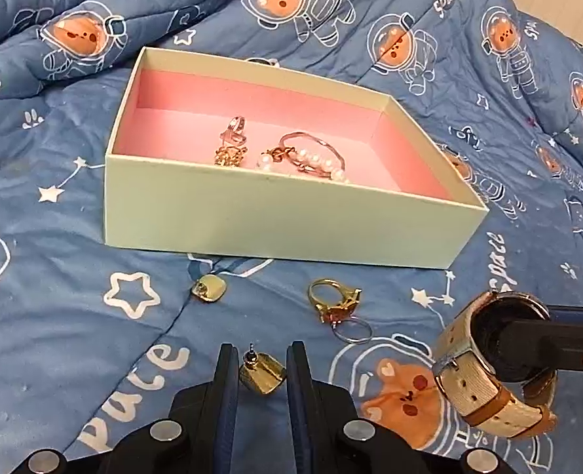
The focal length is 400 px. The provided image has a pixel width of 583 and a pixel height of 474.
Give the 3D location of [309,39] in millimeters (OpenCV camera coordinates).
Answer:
(21, -201, 375)

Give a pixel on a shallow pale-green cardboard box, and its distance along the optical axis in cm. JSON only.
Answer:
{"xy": [265, 218], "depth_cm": 17.9}

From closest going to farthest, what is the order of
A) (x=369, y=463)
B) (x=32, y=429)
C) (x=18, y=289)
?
1. (x=369, y=463)
2. (x=32, y=429)
3. (x=18, y=289)

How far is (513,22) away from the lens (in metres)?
0.451

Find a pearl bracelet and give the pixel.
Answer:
(304, 163)

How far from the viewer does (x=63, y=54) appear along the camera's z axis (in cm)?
23.7

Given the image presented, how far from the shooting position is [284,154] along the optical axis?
0.273m

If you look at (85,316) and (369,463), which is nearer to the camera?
(369,463)

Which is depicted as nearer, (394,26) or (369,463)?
(369,463)

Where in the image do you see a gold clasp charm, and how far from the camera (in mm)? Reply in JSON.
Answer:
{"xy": [334, 303], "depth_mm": 189}

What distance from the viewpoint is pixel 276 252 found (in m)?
0.195

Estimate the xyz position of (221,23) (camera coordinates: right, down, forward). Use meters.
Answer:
(-0.063, -0.201, 0.336)

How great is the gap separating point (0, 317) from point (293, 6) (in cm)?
35.8

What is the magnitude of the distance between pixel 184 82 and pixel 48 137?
0.106 m

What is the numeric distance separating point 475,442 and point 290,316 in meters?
0.103

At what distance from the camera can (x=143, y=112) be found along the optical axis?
0.267m

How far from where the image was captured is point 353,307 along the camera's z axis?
0.607ft

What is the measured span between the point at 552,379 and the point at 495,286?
0.121 meters

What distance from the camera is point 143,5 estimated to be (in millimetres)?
278

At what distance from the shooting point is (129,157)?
143 millimetres

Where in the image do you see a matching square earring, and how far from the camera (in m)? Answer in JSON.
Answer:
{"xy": [208, 289], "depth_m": 0.172}

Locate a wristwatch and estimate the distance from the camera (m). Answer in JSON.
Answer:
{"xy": [488, 371], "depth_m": 0.110}
